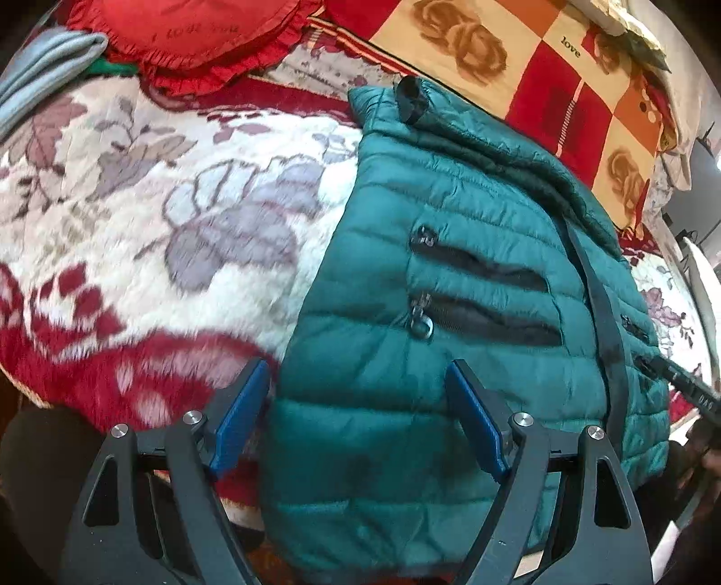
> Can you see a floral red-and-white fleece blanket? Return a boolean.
true
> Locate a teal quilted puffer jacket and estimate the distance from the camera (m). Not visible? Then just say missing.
(450, 315), 0.140 m
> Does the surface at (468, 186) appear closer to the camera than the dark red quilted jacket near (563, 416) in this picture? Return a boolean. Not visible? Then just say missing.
missing
